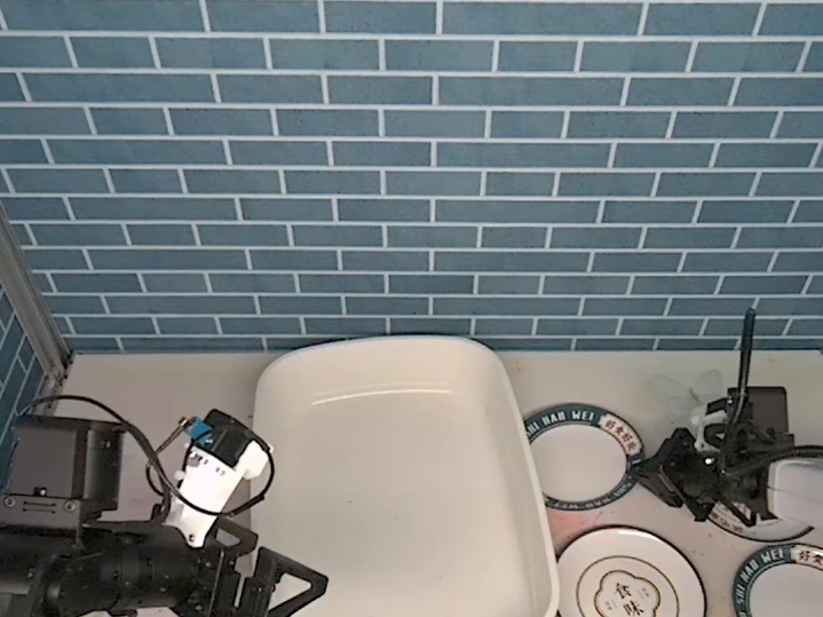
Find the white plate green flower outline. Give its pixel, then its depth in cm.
(626, 592), 98.8 cm
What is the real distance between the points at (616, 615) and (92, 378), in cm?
80.4
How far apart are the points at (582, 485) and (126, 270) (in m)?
0.683
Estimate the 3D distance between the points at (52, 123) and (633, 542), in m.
0.851
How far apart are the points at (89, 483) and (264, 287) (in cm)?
69.0
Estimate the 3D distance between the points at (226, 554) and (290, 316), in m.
0.697
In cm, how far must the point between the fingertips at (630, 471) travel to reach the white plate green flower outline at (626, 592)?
16.3
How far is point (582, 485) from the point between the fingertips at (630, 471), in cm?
6.3
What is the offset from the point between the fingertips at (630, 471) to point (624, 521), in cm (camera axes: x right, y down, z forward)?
-1.1, 6.3, -1.4
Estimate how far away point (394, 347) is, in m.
1.118
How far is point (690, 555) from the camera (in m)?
1.021
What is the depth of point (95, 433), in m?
0.536
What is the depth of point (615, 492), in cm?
105.0
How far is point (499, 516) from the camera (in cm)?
105.3
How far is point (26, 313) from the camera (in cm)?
118.8
